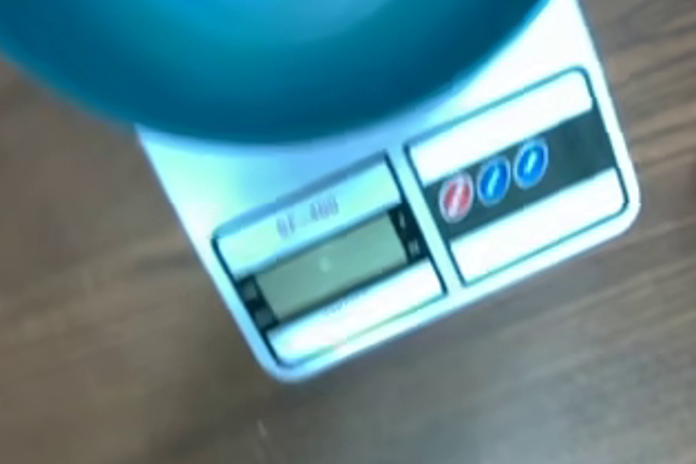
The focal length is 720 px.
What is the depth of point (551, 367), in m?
0.287
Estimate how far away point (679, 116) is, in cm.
27.1
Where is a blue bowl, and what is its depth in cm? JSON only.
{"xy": [257, 32], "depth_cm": 22.0}
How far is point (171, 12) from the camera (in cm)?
21.4
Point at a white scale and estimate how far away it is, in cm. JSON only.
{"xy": [365, 228], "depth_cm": 25.1}
